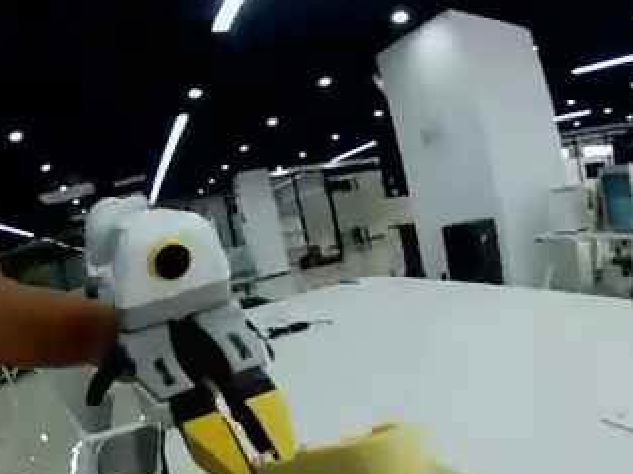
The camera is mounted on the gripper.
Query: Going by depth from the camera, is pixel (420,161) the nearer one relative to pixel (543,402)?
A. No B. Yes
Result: A.
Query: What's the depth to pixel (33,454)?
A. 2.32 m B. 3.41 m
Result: A.
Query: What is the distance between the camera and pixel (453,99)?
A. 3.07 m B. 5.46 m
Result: A.
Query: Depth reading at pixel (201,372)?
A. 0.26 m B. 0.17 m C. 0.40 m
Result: A.
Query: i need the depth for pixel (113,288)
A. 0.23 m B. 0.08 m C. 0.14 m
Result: A.
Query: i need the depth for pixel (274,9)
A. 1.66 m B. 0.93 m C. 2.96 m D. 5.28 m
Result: C.
